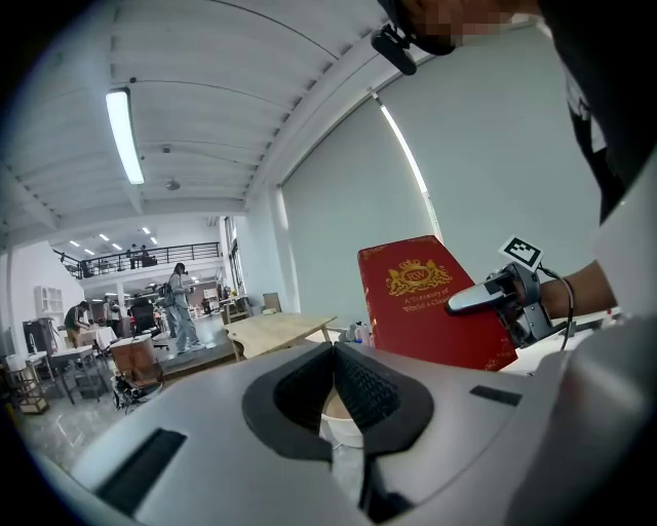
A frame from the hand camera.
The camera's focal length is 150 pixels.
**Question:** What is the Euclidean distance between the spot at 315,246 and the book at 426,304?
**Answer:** It comes to 5.3 feet.

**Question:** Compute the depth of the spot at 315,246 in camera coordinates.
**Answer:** It's about 5.8 feet away.

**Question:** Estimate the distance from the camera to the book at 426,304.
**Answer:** It's 0.7 feet away.

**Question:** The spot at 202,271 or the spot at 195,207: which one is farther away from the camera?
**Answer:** The farther one is the spot at 202,271.

